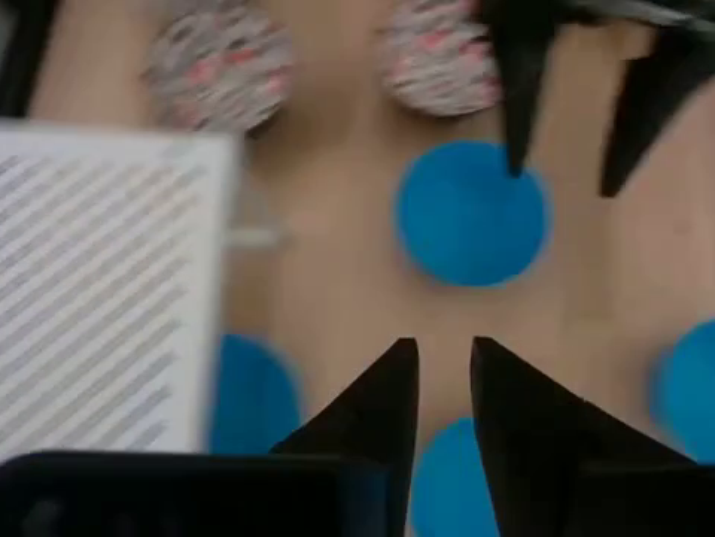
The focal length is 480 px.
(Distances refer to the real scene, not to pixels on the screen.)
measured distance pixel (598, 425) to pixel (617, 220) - 0.401 m.
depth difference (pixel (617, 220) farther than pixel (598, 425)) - 0.344 m.
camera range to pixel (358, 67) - 0.448 m.
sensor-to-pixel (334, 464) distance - 0.034 m.
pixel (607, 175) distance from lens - 0.230 m.
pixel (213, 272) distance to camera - 0.244 m.
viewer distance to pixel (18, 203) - 0.254 m.
